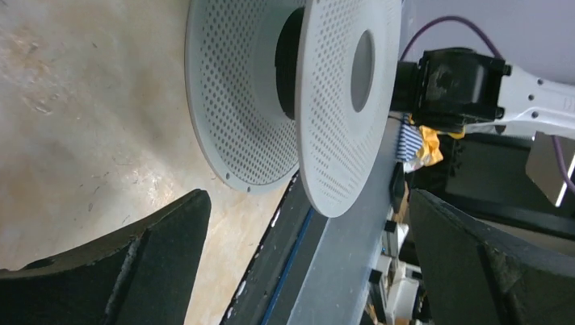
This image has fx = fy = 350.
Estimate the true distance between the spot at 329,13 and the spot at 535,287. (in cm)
13.5 centimeters.
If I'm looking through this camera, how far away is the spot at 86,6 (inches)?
5.1 inches.
